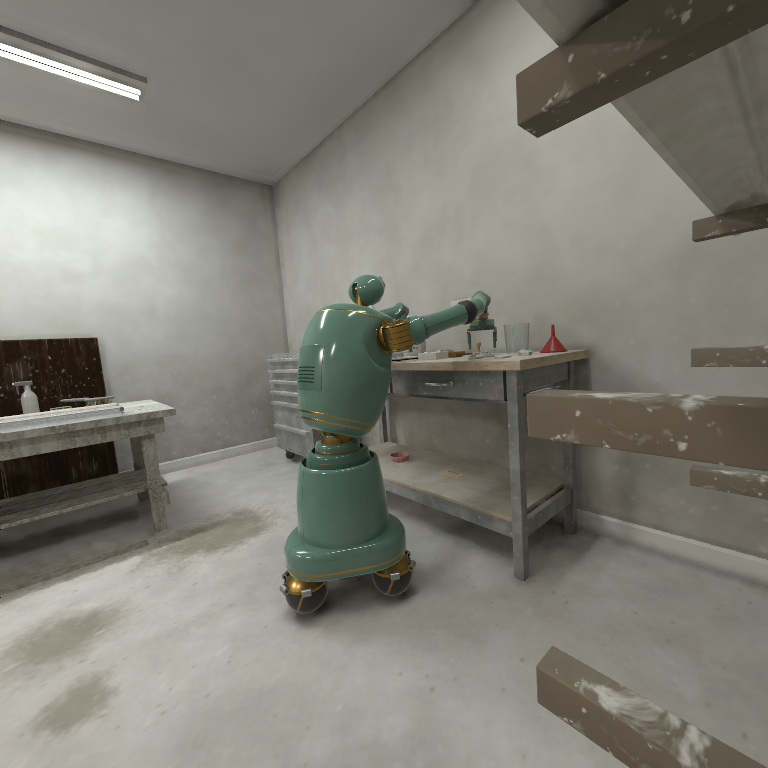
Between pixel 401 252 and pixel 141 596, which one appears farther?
pixel 401 252

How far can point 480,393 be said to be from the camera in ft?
4.86

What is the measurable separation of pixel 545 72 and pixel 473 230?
187.3 cm

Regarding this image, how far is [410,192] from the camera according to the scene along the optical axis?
237.3 cm

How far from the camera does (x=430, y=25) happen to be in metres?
2.01

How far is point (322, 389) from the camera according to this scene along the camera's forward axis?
4.216 ft

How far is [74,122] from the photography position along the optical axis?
258.2 centimetres

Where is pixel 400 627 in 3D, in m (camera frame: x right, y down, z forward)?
(0.057, 0.835, 1.249)

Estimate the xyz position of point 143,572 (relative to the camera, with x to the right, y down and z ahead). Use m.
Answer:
(-1.119, 0.877, 1.694)

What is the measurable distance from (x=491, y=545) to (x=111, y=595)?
65.75 inches

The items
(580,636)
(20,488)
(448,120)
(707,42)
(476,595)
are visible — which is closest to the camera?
(707,42)

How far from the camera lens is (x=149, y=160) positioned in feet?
10.04

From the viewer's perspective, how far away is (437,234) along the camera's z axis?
7.381ft

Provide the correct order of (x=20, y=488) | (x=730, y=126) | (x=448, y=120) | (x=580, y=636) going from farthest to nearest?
(x=20, y=488)
(x=448, y=120)
(x=580, y=636)
(x=730, y=126)

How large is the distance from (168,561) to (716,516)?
238.7cm

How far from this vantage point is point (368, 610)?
1.34 meters

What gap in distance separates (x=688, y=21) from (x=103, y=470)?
357.4cm

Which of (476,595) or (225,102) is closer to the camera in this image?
(476,595)

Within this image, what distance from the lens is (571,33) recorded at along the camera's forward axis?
29.8 cm

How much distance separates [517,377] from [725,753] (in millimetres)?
1127

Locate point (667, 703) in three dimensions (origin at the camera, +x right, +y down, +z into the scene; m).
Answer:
(0.725, 0.817, 0.932)

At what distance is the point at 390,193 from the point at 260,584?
2435mm

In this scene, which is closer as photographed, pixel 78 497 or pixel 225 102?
pixel 78 497
